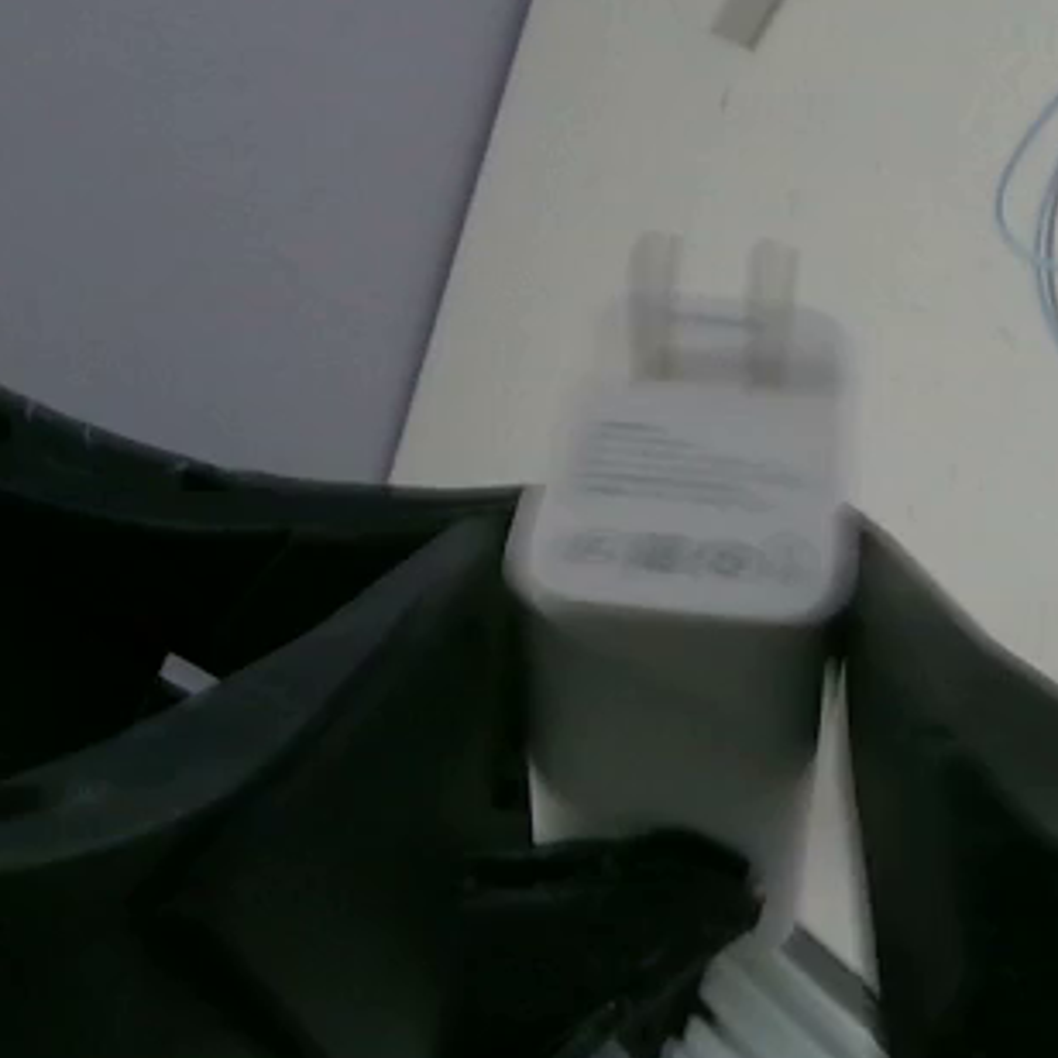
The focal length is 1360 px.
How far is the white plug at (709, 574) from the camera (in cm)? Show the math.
Physical size ≈ 3.2 cm
Edges: (515, 539), (846, 599)
Size in pixels = √((846 − 515)² + (599 − 539)²) = 336 px
Distance = focal length × physical size ÷ size in pixels = 1360 × 3.2 ÷ 336 = 13.0 cm
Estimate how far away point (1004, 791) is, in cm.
7.6
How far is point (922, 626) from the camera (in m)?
0.111
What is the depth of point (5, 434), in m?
0.201
